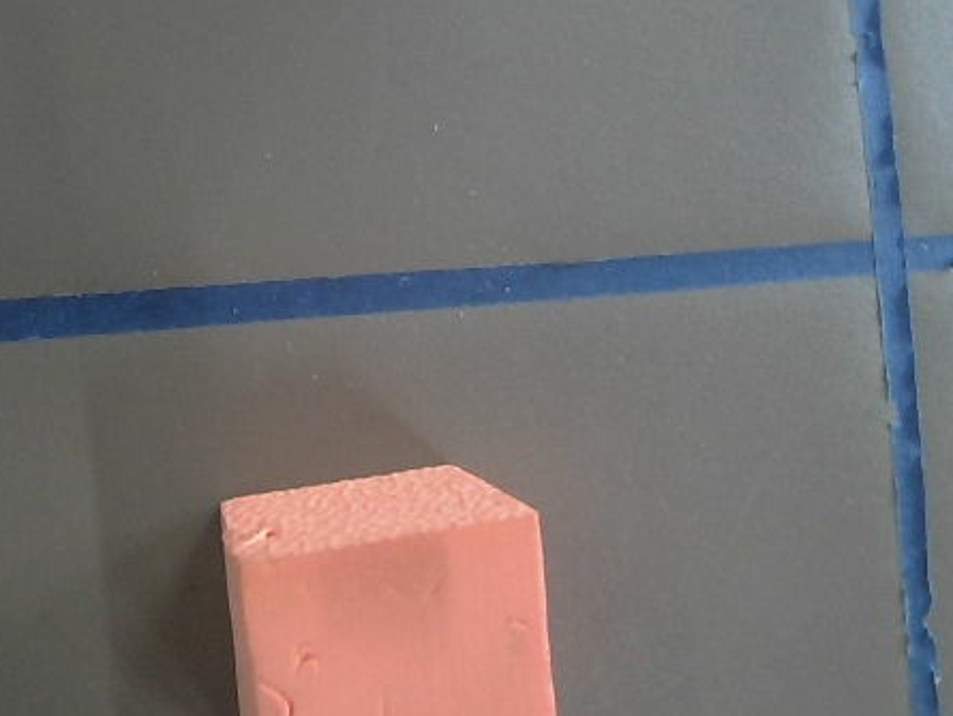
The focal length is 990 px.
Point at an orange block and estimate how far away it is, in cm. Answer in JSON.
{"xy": [388, 605], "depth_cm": 18.5}
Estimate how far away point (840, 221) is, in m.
0.272
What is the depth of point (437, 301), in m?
0.250
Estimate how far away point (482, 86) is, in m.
0.253
